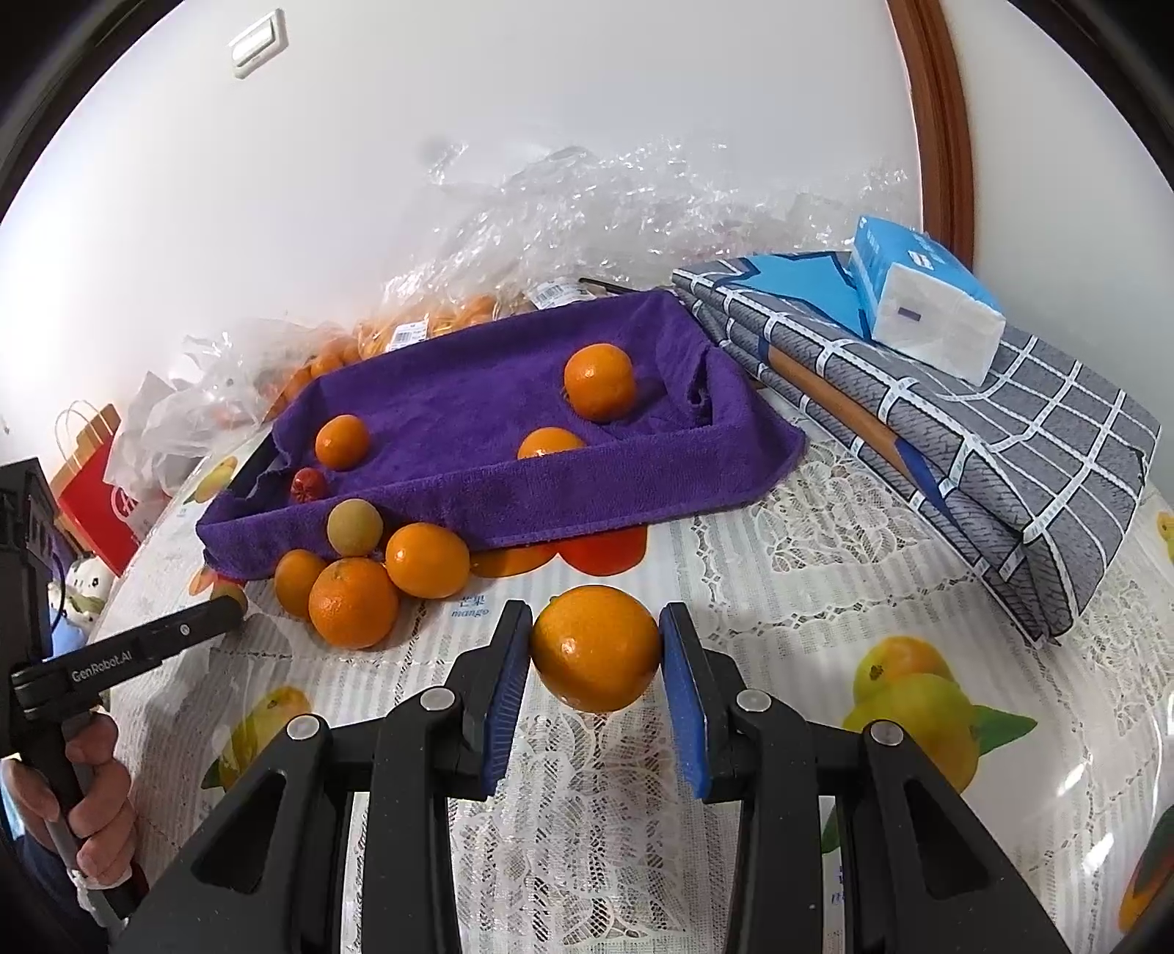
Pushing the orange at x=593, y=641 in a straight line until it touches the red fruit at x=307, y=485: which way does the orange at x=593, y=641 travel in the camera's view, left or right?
left
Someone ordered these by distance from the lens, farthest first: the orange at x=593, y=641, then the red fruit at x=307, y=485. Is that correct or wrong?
wrong
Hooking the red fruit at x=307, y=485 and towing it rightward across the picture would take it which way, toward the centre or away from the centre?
toward the centre
